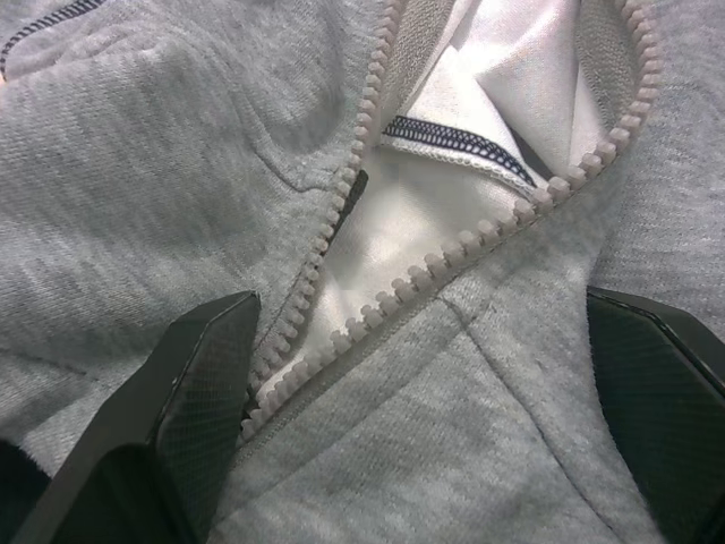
depth at the parted zip teeth seen at x=323, y=244 (m) = 0.10
range to the spot at pixel x=271, y=387 (m) = 0.09
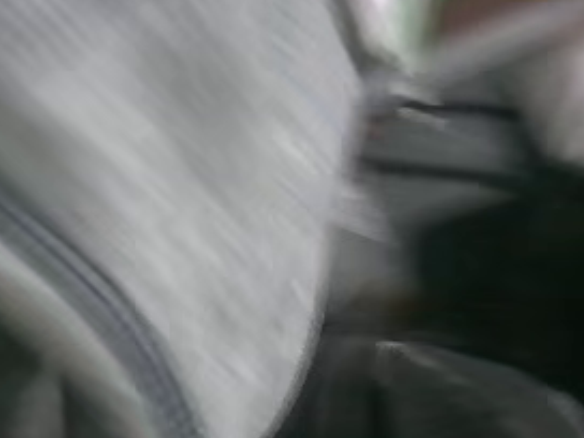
depth at the hem seen at x=136, y=378 (m) = 0.09
range to the spot at pixel x=138, y=260 (m) = 0.10
